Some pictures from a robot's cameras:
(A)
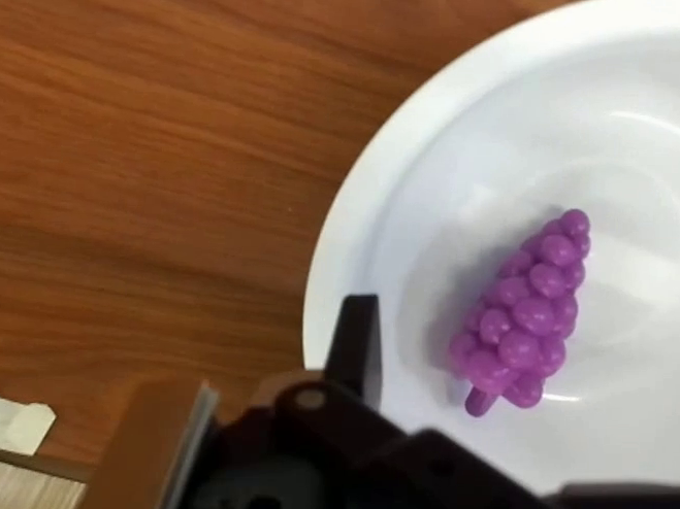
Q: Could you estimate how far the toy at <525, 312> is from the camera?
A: 26.5 cm
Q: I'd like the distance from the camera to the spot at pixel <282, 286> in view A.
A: 30.8 cm
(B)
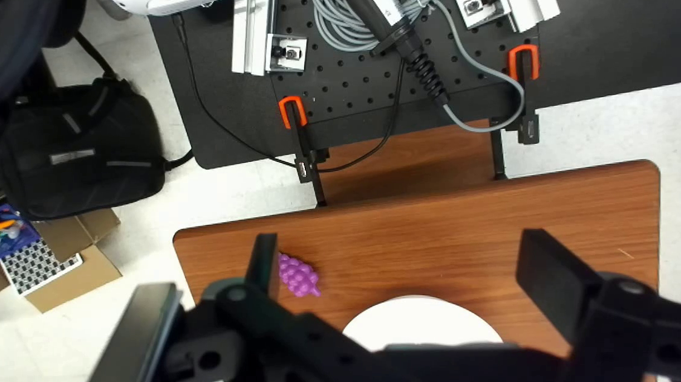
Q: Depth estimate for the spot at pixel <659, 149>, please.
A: 122.2 cm
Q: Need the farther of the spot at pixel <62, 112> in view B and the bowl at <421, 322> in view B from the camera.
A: The spot at pixel <62, 112> in view B
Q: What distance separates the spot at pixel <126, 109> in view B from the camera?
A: 130.6 cm
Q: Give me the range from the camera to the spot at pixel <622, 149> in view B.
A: 123.8 cm
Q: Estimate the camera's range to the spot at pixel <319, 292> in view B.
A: 57.5 cm
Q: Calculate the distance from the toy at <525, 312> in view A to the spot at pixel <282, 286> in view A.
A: 9.9 cm
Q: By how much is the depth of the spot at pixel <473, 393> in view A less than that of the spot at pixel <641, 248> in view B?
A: 23.5 cm
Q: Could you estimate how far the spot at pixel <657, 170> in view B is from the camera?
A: 49.3 cm
